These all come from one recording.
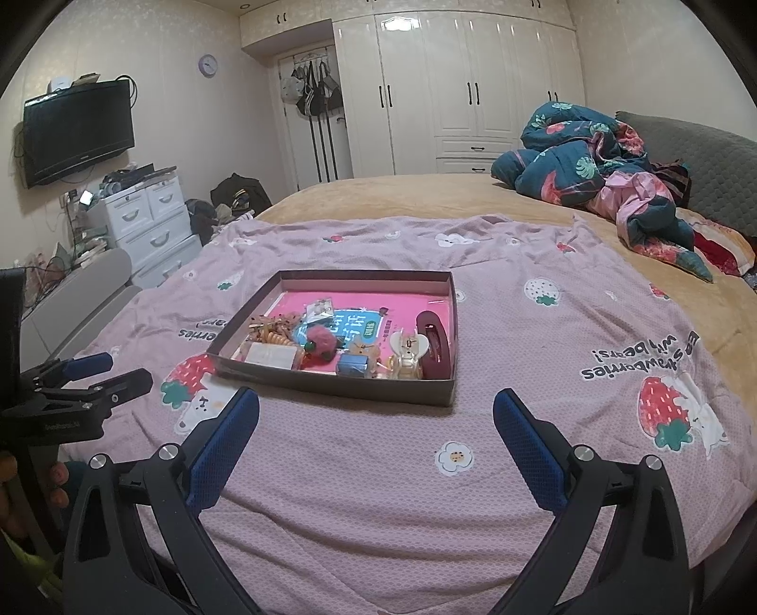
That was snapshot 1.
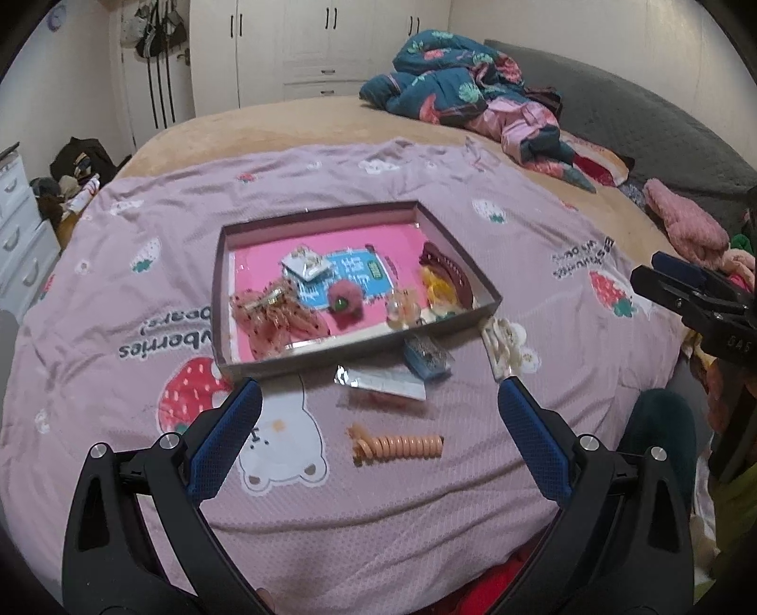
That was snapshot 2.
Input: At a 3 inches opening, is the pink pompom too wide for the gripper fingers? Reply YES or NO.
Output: NO
